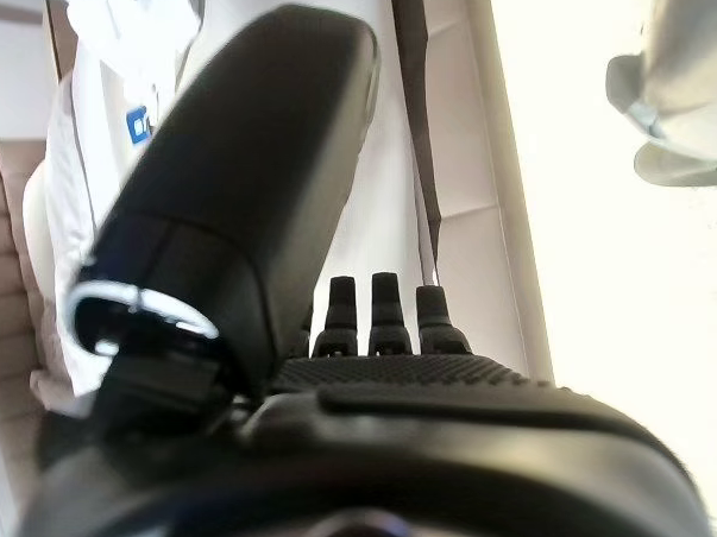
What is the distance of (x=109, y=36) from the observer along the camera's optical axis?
42.7 centimetres

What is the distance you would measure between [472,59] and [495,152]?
114mm

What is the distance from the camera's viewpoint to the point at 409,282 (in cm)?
43.0

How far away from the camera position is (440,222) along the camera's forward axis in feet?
1.506

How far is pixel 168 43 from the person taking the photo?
1.333 feet

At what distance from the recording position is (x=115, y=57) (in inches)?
18.24

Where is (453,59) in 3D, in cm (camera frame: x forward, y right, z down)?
(43.9, 11.3, -25.1)

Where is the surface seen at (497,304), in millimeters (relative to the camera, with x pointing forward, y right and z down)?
(446, 167, 44)

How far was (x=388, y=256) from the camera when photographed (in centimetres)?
40.6

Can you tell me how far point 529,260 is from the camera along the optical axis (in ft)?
1.505

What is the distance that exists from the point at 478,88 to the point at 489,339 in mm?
303

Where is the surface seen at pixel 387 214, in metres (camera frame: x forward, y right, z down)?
(0.405, 0.032, -0.061)

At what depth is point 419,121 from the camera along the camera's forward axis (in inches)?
17.63

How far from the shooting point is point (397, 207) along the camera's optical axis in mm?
412

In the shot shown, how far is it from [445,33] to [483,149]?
0.146 m
